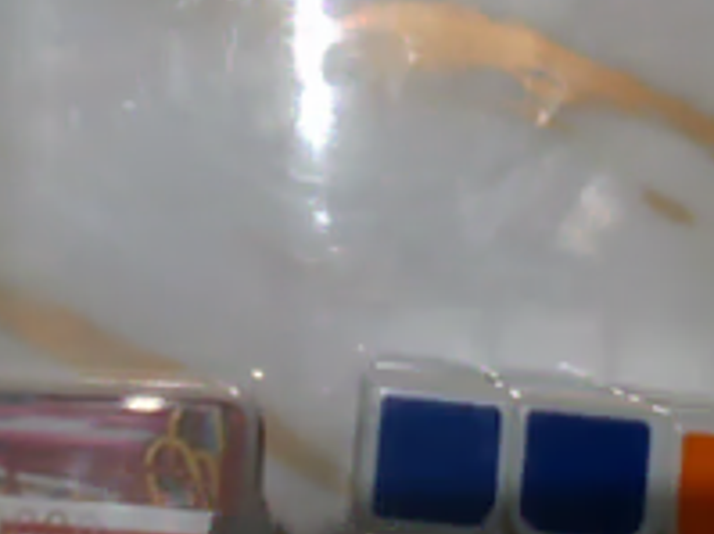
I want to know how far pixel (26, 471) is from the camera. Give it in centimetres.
22.9 centimetres or so.
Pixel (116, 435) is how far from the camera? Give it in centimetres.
Looks like 23.2 centimetres.
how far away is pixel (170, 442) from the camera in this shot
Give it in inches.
9.2 inches, roughly.
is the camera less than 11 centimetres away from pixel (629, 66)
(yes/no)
No
